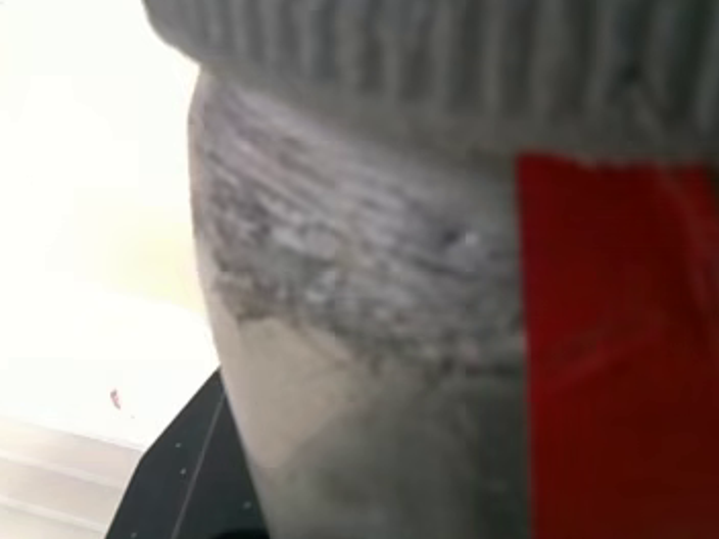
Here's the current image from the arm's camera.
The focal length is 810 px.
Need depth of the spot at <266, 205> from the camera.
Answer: Its depth is about 6.0 cm.
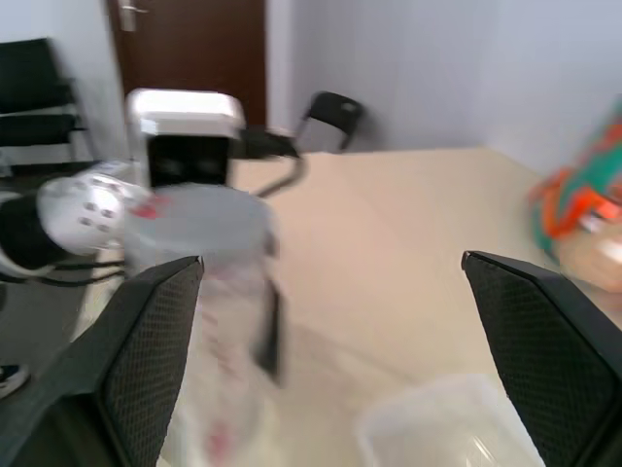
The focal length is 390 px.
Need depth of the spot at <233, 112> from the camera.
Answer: Its depth is about 18.0 cm.
